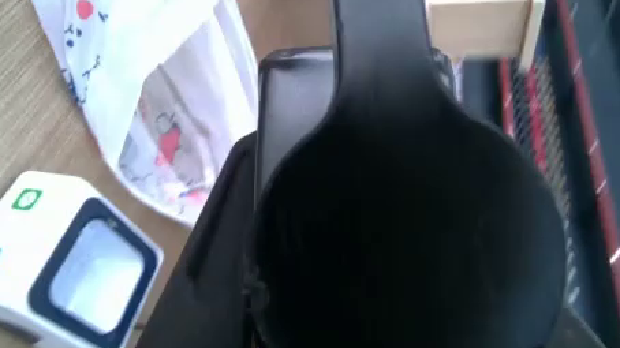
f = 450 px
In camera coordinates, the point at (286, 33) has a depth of 80.9 cm.
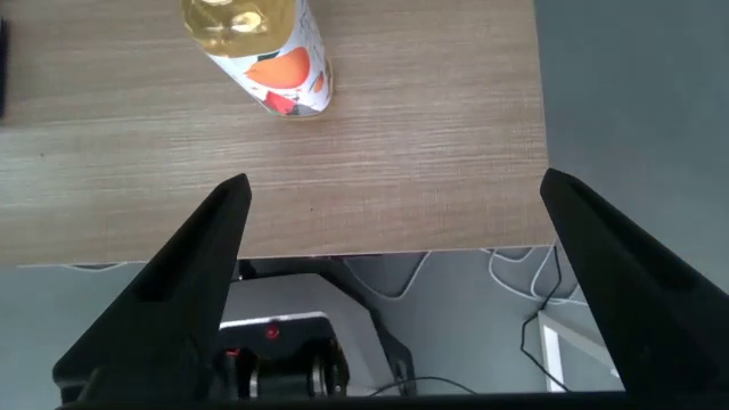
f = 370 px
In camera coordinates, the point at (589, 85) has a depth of 101.9 cm.
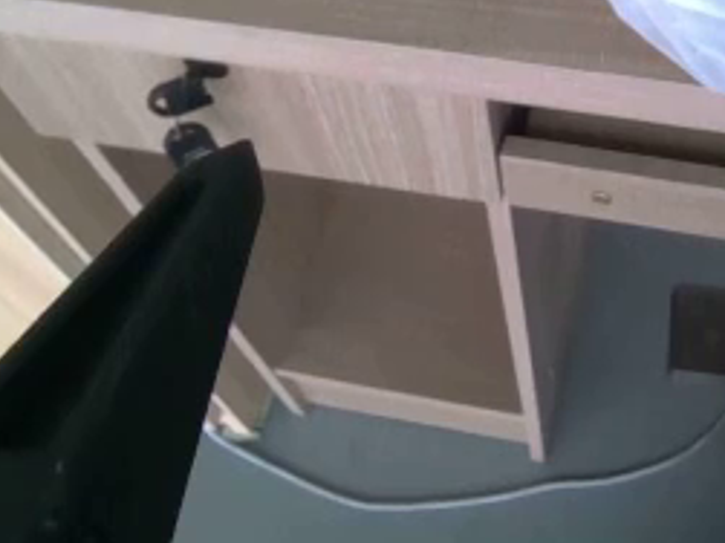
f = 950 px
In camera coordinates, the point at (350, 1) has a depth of 39.6 cm.
